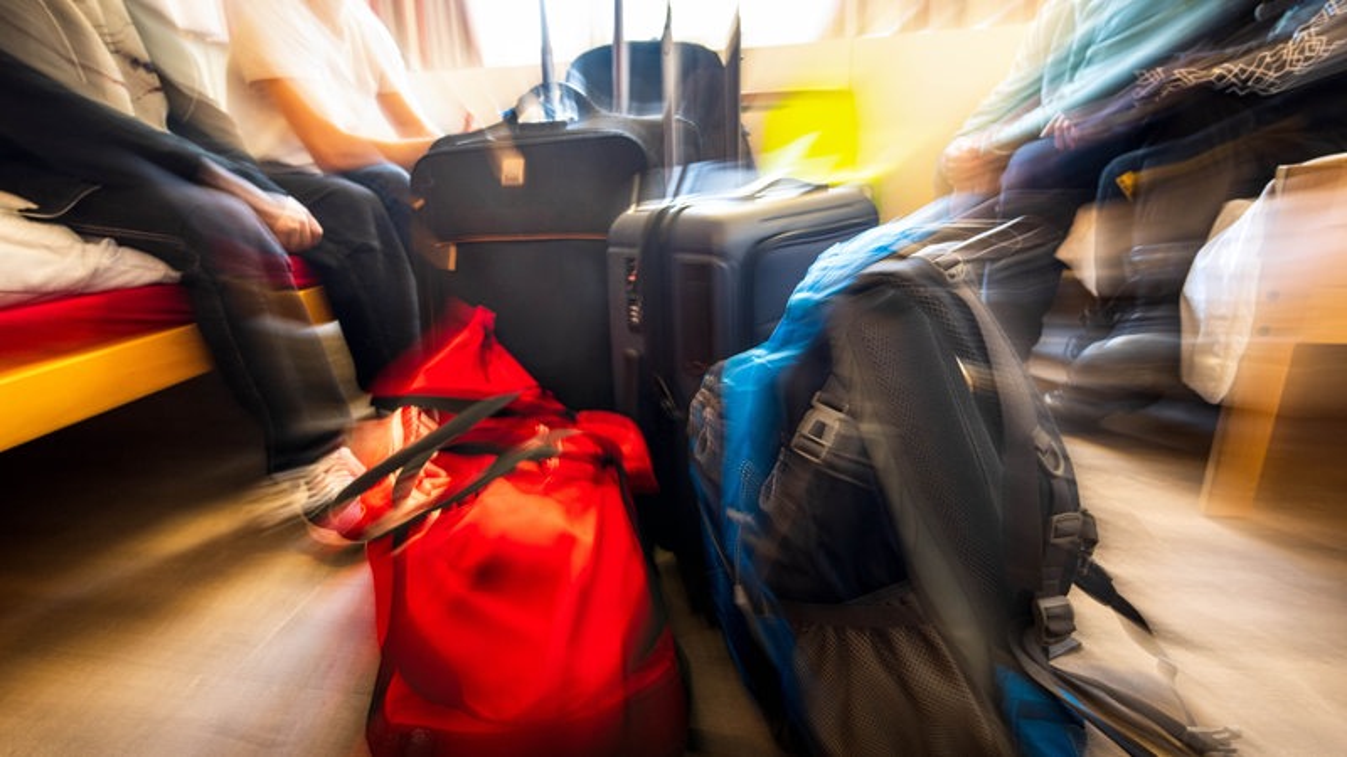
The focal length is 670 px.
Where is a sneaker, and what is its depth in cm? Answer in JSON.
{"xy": [315, 497], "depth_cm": 125.7}
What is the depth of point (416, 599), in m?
0.762
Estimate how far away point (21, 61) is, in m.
0.992
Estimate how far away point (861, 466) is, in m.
0.709
